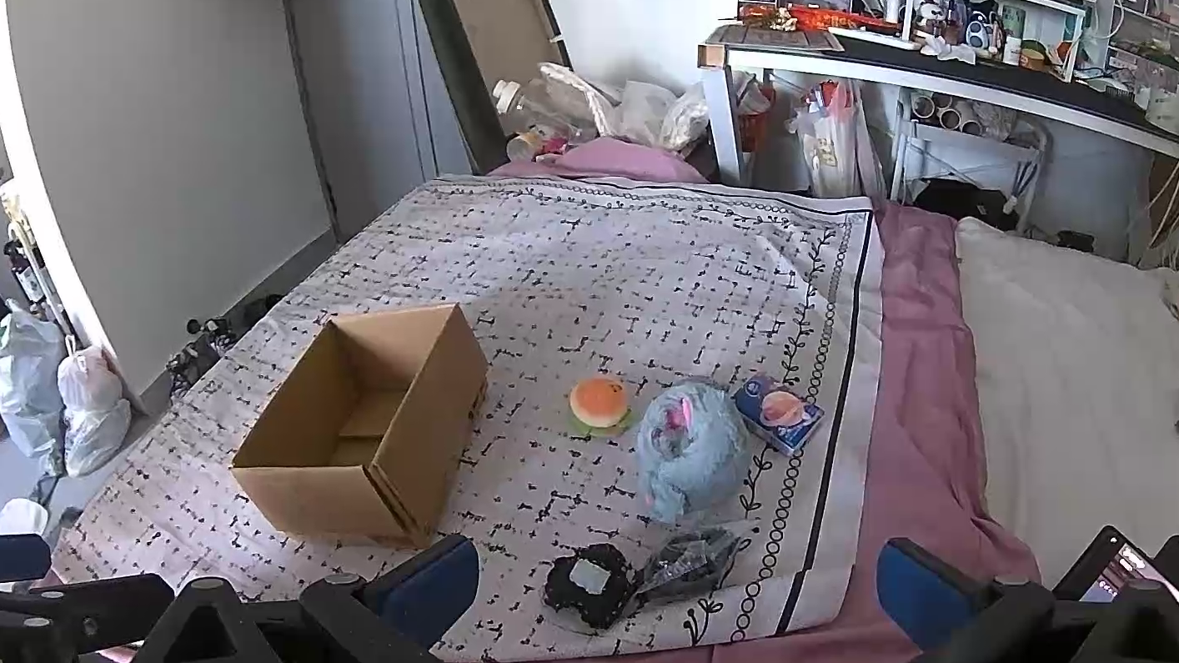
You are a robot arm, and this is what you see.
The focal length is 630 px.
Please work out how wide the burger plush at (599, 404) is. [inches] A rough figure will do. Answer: 2 in
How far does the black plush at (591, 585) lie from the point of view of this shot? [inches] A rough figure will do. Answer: 15 in
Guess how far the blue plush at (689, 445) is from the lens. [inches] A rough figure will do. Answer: 17 in
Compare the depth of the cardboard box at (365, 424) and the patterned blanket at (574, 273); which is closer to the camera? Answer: the cardboard box
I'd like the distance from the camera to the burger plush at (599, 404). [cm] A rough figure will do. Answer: 51 cm
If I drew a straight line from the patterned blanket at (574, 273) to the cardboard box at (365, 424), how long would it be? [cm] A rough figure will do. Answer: 31 cm
